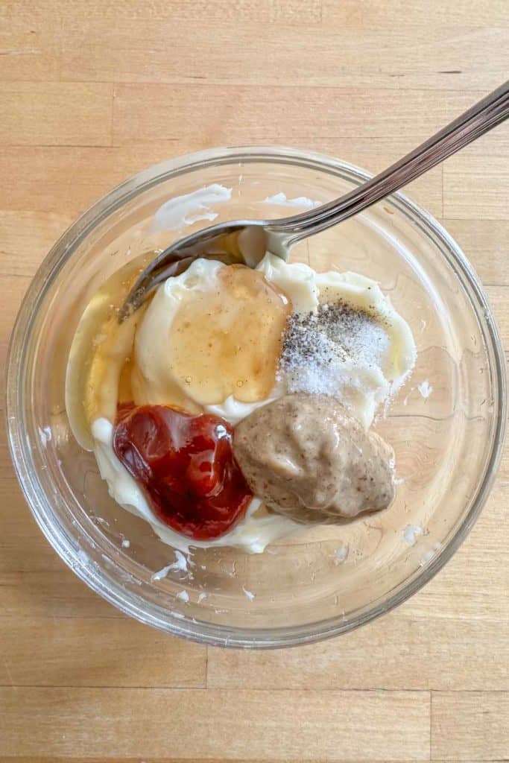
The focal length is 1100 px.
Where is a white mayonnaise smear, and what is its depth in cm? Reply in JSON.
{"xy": [302, 300], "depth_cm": 31.2}
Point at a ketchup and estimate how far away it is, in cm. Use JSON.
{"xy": [183, 468], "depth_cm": 29.5}
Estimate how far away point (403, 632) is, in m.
0.333
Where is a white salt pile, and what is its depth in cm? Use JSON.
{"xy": [330, 349], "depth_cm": 30.9}
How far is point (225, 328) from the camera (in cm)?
30.6
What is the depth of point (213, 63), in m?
0.334
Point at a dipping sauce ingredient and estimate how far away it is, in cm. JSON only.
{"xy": [314, 460], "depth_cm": 29.1}
